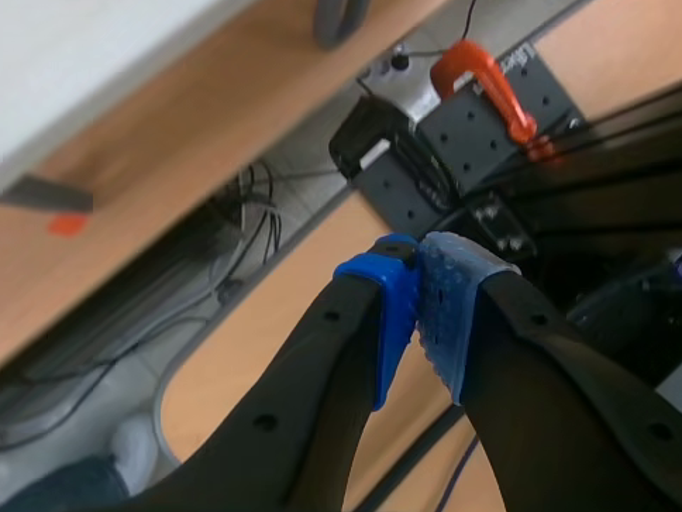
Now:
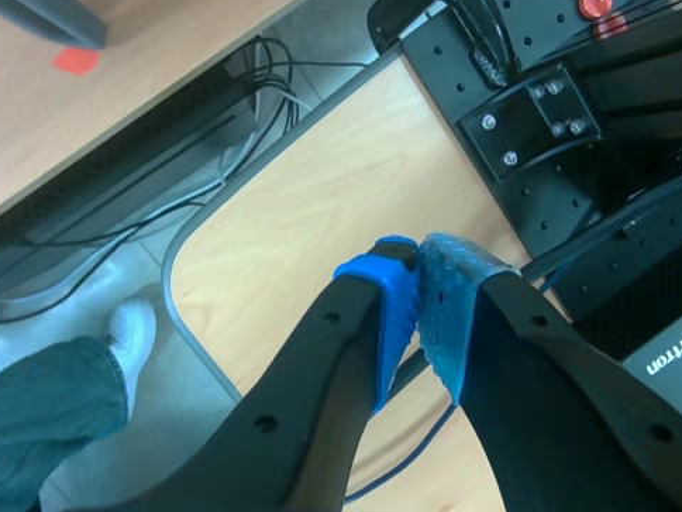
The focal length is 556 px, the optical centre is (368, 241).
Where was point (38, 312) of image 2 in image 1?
[40, 435]
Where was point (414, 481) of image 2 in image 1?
out of view
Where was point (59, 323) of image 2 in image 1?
[63, 442]
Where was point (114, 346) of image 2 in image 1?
[118, 463]
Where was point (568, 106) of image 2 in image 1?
[505, 226]
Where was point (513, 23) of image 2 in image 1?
[451, 154]
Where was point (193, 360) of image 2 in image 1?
hidden
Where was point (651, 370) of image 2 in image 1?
hidden
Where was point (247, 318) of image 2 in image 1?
hidden
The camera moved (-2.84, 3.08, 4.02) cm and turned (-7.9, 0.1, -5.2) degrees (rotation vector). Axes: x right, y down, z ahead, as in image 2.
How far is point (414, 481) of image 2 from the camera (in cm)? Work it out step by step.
In image 1: out of view, so can't triangulate
Estimated depth ≈ 44.6 cm
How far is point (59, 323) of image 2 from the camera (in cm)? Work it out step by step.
In image 1: (63, 442)
Lens distortion: small
Corrected for the turn = (63, 442) rotated by (7.9, -0.1, 5.2) degrees = (60, 332)
Parallax in y = 332 - 323 = 9 px, too small to triangulate
Estimated depth ≈ 105.8 cm
